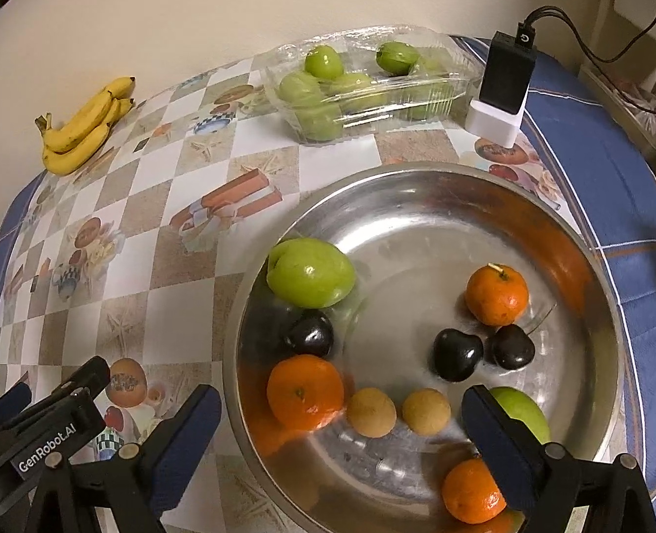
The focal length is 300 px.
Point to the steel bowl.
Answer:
(600, 280)

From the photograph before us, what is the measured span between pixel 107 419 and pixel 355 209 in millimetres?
250

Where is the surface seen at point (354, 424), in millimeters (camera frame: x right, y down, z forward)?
(13, 78, 135)

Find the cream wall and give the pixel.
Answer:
(144, 25)

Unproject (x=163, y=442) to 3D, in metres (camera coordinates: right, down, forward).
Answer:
(-0.047, 0.048, 0.065)

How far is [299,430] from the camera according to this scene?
0.137m

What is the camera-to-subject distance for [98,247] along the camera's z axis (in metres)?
0.254

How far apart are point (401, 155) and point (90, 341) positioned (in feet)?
1.046

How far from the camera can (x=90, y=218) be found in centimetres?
28.1

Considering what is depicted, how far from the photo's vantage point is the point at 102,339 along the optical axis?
0.206m

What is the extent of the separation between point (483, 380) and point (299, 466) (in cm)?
11.5

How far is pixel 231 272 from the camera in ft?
0.682

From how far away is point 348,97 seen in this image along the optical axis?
218mm

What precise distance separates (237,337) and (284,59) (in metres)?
0.275

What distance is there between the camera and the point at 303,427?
0.134m

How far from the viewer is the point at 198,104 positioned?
33.0cm

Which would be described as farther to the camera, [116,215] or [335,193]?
[116,215]

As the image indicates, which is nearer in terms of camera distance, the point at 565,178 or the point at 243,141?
the point at 565,178

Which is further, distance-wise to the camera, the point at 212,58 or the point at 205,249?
the point at 212,58
